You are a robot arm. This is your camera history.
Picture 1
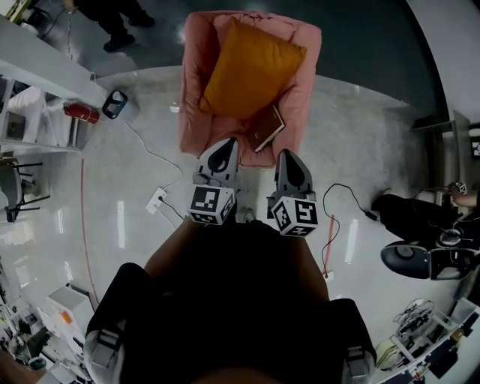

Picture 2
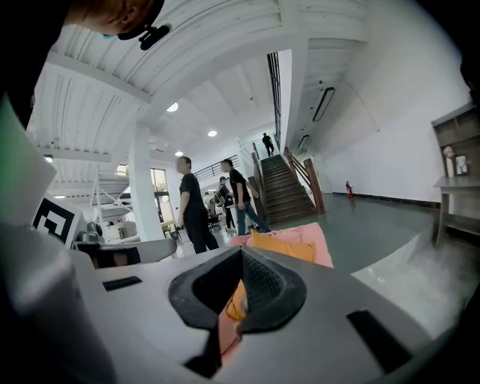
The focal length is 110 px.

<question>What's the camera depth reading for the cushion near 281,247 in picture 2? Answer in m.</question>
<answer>0.55 metres</answer>
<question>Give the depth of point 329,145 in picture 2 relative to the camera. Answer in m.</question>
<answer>2.97 metres</answer>
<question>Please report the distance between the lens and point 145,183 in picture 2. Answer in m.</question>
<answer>1.22 metres</answer>
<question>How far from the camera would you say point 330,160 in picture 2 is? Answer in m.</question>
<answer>3.21 metres</answer>
